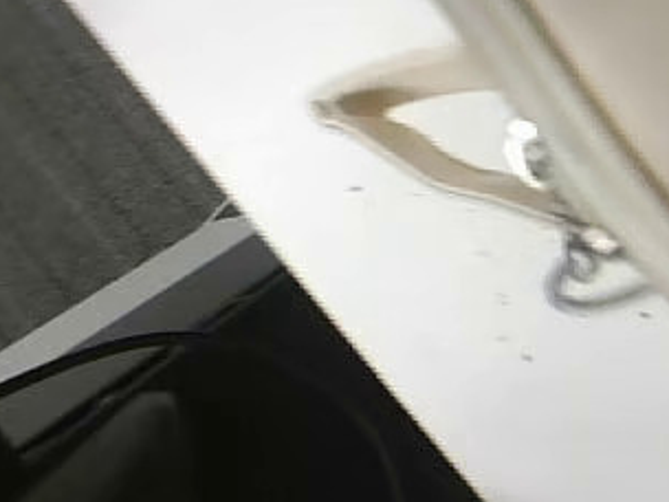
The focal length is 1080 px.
* **the spot at [155, 155] distance from lens:** 1322 mm
* **viewer distance to the spot at [373, 260]:** 293 mm
* **the spot at [568, 342] camera depth:** 272 mm
* **more distant: the spot at [284, 161] or the spot at [652, 318]:** the spot at [284, 161]
* **camera range to the spot at [498, 426]:** 281 mm
